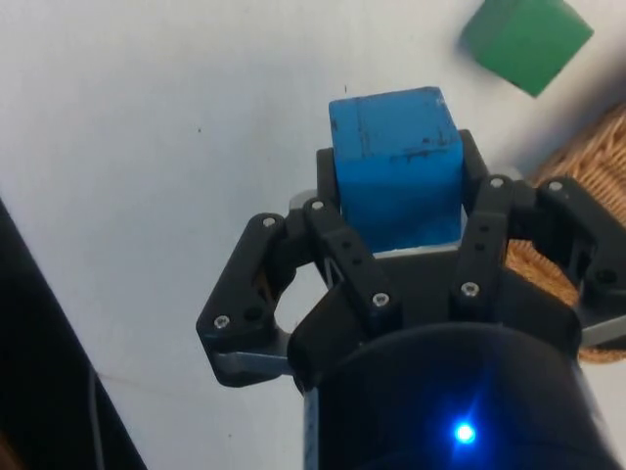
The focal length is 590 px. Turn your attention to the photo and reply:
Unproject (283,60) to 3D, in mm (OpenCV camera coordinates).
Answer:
(-22, -128, 413)

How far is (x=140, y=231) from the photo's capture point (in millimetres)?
513

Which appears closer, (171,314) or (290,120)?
(290,120)

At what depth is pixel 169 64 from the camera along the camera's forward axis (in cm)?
41.7

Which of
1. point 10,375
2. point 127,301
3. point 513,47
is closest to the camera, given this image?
point 513,47

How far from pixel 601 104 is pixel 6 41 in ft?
1.370

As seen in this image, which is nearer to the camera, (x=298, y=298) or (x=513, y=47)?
(x=513, y=47)

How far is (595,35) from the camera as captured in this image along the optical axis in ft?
1.303

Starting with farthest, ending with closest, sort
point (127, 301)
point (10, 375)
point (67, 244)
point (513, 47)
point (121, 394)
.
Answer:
point (10, 375) > point (121, 394) > point (127, 301) > point (67, 244) > point (513, 47)

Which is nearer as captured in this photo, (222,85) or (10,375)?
(222,85)

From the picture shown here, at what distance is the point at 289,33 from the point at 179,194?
0.529 ft

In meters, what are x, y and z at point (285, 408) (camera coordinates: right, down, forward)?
(-0.034, 0.183, 0.669)

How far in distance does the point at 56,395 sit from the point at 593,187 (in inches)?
36.88

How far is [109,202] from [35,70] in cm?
11.6

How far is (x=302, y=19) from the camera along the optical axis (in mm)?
395

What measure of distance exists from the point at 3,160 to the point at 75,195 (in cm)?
5.8

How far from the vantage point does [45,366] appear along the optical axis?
0.997m

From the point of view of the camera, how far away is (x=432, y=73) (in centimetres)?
41.7

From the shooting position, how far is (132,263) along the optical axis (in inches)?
21.14

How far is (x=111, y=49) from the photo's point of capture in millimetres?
412

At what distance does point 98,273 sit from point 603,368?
19.82 inches

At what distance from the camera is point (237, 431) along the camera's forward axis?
0.700 metres

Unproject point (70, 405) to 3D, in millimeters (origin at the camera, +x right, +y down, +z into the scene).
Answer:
(-433, 284, 1065)
